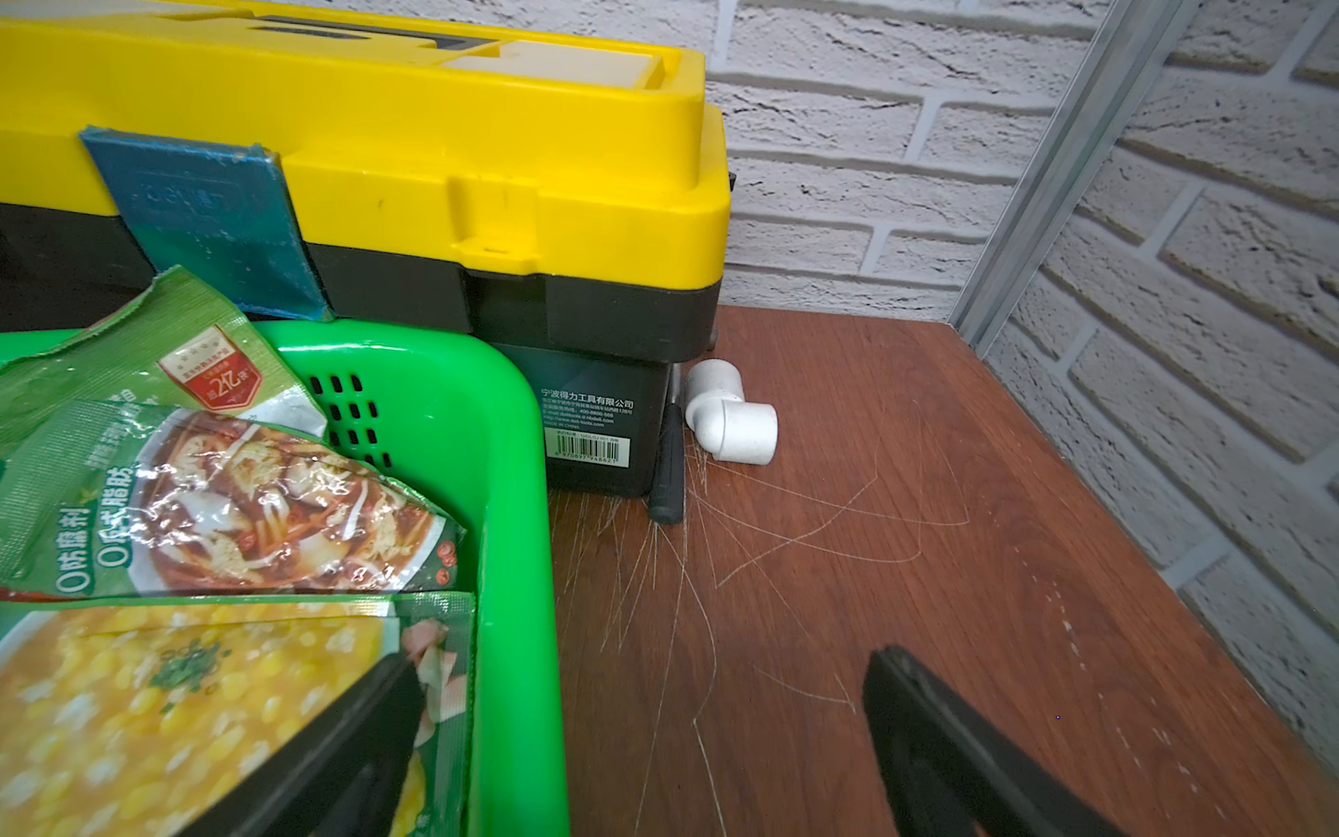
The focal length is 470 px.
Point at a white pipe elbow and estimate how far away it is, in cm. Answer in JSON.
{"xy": [727, 412], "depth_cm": 27.5}
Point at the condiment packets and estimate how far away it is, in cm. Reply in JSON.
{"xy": [217, 501], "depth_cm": 16.0}
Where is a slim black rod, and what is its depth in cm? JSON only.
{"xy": [671, 464], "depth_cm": 26.5}
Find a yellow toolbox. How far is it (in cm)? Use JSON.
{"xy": [405, 166], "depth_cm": 14.2}
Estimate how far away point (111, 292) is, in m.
0.183
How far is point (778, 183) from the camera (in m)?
0.404
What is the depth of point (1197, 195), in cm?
29.4
